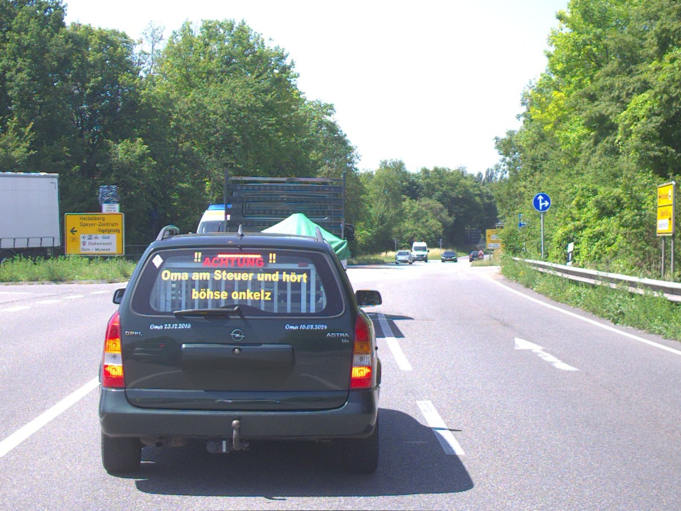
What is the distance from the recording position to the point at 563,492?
829 centimetres

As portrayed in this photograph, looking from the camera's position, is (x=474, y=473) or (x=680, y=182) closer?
(x=474, y=473)

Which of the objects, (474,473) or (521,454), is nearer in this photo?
(474,473)

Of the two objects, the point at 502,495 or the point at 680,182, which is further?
the point at 680,182

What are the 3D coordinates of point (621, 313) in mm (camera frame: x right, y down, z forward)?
(4884, 998, 25411)

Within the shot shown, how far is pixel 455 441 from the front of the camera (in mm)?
10268

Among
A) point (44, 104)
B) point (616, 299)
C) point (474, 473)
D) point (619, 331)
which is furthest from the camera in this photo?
point (44, 104)

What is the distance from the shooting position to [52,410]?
1168cm

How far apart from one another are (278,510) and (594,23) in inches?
1924

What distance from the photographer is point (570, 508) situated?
791 cm

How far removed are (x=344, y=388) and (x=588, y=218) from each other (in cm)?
3967

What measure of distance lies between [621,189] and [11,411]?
35.6 metres

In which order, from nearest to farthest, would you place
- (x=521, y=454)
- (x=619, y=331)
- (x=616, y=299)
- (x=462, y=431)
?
1. (x=521, y=454)
2. (x=462, y=431)
3. (x=619, y=331)
4. (x=616, y=299)

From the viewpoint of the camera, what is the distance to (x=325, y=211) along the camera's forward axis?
24.8 meters

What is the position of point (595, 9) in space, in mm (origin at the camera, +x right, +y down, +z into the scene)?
(9468, -9089, 54290)

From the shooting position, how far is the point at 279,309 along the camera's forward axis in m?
8.68

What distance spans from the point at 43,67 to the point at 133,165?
9.24 m

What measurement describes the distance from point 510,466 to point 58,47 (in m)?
62.5

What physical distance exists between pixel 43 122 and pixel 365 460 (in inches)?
2446

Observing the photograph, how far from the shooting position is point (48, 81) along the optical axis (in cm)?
6813

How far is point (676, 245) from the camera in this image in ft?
112

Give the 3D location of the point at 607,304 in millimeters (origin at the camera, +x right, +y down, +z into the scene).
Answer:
(4970, 898, 27258)

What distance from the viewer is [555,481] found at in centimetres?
888
